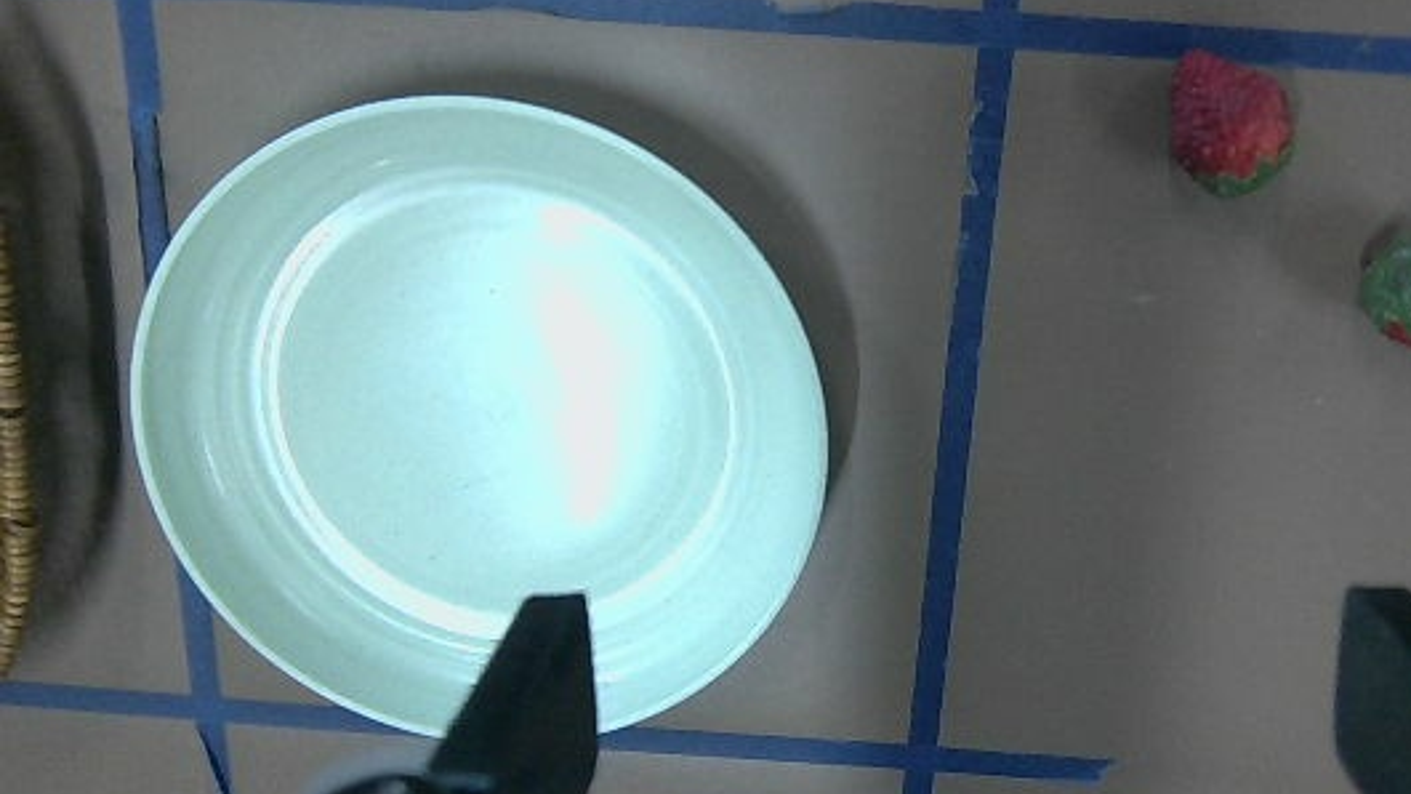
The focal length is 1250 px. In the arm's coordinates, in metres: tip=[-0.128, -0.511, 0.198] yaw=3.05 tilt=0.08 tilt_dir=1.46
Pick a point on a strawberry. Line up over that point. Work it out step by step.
Strawberry: at (1233, 126)
Spot straight below the gripper: (928, 249)
Error right in the image: about 0.078 m
Error up in the image: about 0.038 m
Image right, in the arm's axes = (cos(yaw), sin(yaw)) = (cos(3.05), sin(3.05)) = (-0.996, 0.091)
Image up, in the arm's axes = (-sin(yaw), cos(yaw)) = (-0.091, -0.996)
Move = error right * image right + error up * image up = 0.078 * (-0.996, 0.091) + 0.038 * (-0.091, -0.996) = (-0.081, -0.031) m
Target = tip + move = (-0.128, -0.511) + (-0.081, -0.031) = (-0.209, -0.542) m
Length of the move = sqrt((-0.081)^2 + (-0.031)^2) = 0.087 m
Lined up before the move (within 0.02 m)? 0.087 >= 0.02, so no
